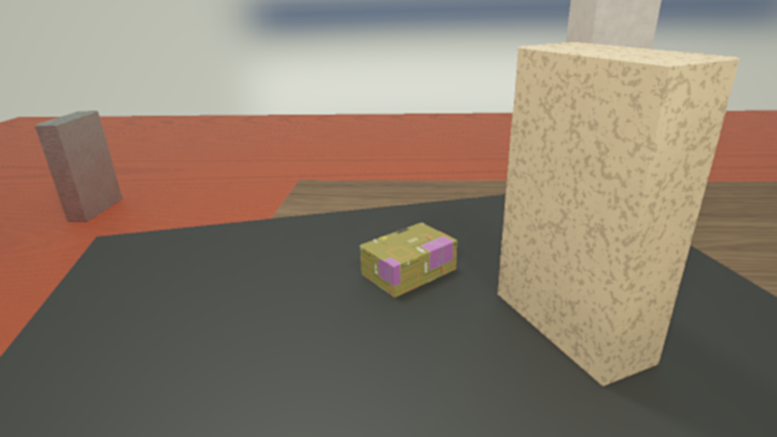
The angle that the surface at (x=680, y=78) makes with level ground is 90 deg.
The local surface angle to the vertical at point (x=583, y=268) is 0 deg.
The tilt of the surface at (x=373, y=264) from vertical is 0 deg.
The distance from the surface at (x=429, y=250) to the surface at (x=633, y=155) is 0.21m.
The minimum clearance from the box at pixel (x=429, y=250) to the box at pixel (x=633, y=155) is 0.05m.
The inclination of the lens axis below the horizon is 25 deg.
